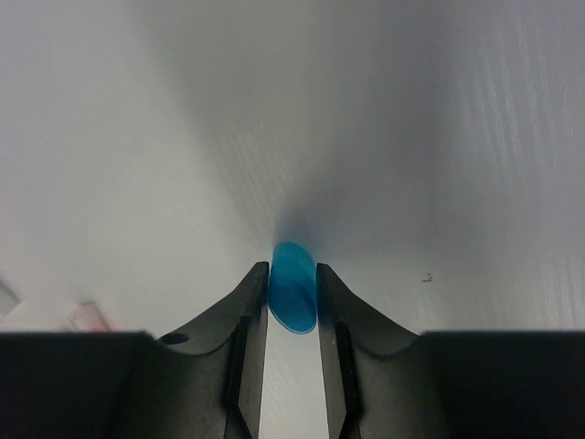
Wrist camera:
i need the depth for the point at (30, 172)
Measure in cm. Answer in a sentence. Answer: The z-distance from the camera to the point at (30, 172) is 16.5 cm.
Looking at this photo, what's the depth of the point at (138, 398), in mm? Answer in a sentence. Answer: Relative to the camera, the point at (138, 398) sits at a depth of 35 mm.
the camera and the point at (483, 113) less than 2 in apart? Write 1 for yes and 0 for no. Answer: 0
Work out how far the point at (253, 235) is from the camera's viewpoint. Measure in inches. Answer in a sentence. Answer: The point at (253, 235) is at a depth of 6.3 in.
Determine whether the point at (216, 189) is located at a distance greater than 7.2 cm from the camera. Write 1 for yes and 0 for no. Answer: 1
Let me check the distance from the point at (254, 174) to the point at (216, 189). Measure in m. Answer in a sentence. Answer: The segment joining the point at (254, 174) and the point at (216, 189) has a length of 0.019 m.
